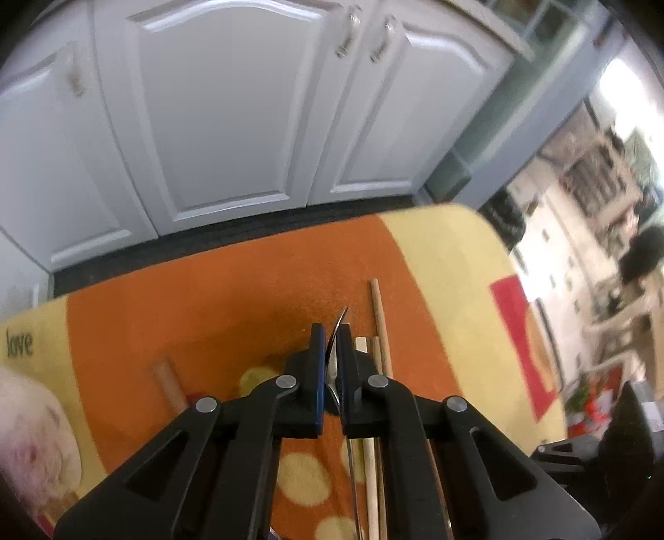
> Please identify which of point [129, 411] and point [399, 128] is nearest the camera.
point [129, 411]
> How far does point [153, 214] lie from the point of view of this shot? Report lengths in cm. A rough figure will do. Don't use digits.
fifty-three centimetres
> Point [238, 269] — depth? Report lengths in cm. A rough figure will do. Don't use digits.
sixteen centimetres
